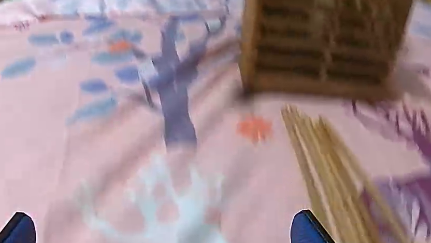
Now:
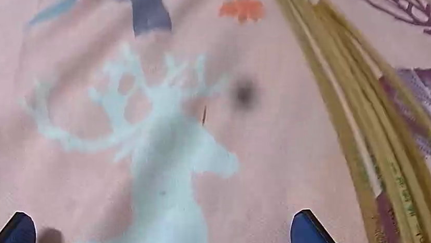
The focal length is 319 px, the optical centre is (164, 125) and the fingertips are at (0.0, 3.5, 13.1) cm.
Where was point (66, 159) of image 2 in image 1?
out of view
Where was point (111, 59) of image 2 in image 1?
[146, 168]
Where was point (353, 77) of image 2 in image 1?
[338, 190]
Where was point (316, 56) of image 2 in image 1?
[310, 172]
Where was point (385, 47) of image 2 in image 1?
[370, 159]
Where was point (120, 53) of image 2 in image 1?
[154, 164]
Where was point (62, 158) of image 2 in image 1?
out of view
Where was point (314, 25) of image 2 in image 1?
[312, 145]
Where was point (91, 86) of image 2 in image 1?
[130, 190]
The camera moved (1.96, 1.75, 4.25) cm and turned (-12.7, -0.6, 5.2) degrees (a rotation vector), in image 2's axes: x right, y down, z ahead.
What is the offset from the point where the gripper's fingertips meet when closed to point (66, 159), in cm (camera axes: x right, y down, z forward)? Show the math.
Match in image 1: out of view, so can't triangulate
Depth ~ 13.7 cm
Right of the camera ~ -4.4 cm
Down from the camera ~ 1.5 cm
From the fingertips = (right, down, depth) - fingertips = (-4.4, 1.5, 13.7) - (0.0, 3.5, 13.1) = (-4.4, -2.0, 0.6) cm
Between the fingers? maybe
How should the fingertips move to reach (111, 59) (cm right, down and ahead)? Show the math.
Match in image 1: (146, 168)
Lens distortion: small
With the camera's turn undone = (146, 168) rotated by (12.7, 0.6, -5.2) degrees = (150, 98)
Disparity in x = 150 - 111 = 39 px
Pixels from centre = 150 - 164 = -14 px
Depth = (focal length * move right - pixels from centre * move ahead) / disparity = (319 * 1.96 - (-14) * 4.25) / 39 = (625.24 - (-59.5)) / 39 = 684.74 / 39 = 17.6 cm
Right of the camera = (x - centre x) * depth / focal length = (111 - 164) * 17.6 / 319 = -2.9 cm
Down from the camera = (y - centre y) * depth / focal length = (59 - 125) * 17.6 / 319 = -3.6 cm
From the fingertips = (right, down, depth) - fingertips = (-2.9, -3.6, 17.6) - (0.0, 3.5, 13.1) = (-2.9, -7.1, 4.5) cm
Between the fingers? no
